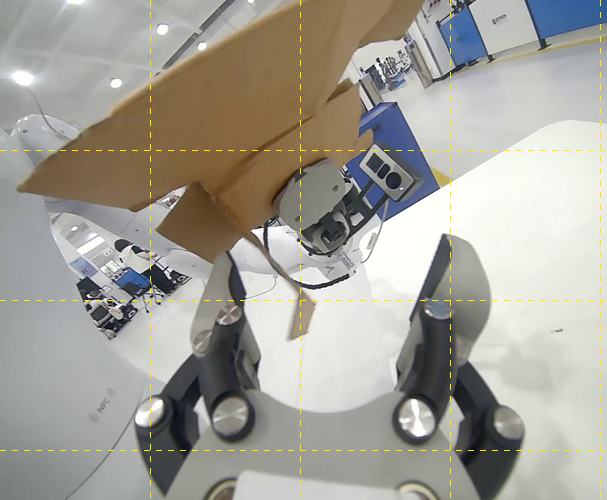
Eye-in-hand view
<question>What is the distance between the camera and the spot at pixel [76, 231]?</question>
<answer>5.7 metres</answer>
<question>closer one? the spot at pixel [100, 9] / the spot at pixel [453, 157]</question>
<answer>the spot at pixel [453, 157]</answer>
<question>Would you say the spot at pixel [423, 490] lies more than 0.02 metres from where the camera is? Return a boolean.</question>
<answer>true</answer>
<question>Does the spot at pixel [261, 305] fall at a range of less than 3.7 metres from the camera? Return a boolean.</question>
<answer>true</answer>
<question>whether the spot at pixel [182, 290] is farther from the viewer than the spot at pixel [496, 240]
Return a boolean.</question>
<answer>true</answer>
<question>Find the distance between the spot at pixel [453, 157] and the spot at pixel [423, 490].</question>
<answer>2.8 metres</answer>
